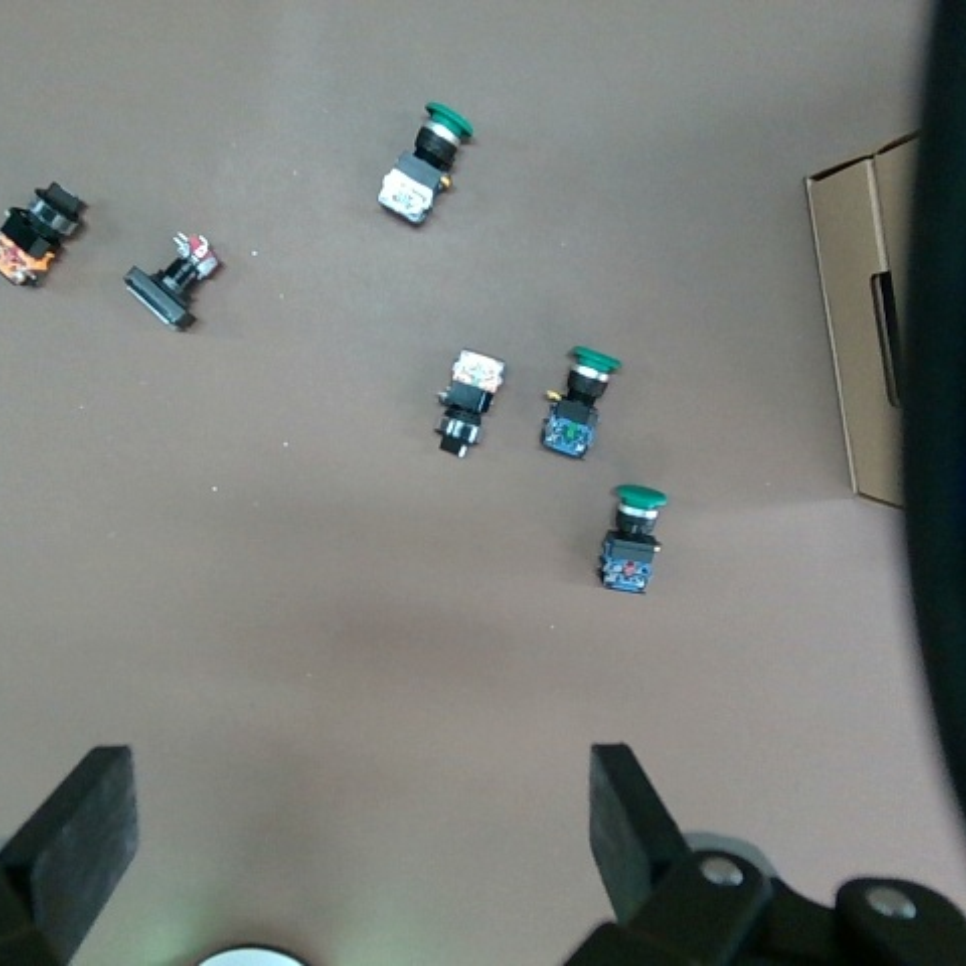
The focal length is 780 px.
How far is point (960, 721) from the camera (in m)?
0.295
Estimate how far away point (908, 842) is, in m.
0.648
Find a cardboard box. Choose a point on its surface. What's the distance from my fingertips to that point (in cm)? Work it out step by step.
Where the fingertips would meet: at (362, 770), depth ~ 16.4 cm
Cardboard box: at (858, 200), depth ~ 51.0 cm
Ahead = object depth - fingertip depth = 51.0 - 16.4 = 34.6 cm
Right of the fingertips ~ 30.5 cm
Down from the fingertips ~ -24.9 cm
Straight-line distance = sqrt(ahead**2 + right**2 + down**2) = sqrt(34.6**2 + 30.5**2 + (-24.9)**2) = 52.4 cm
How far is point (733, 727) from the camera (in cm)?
63.6
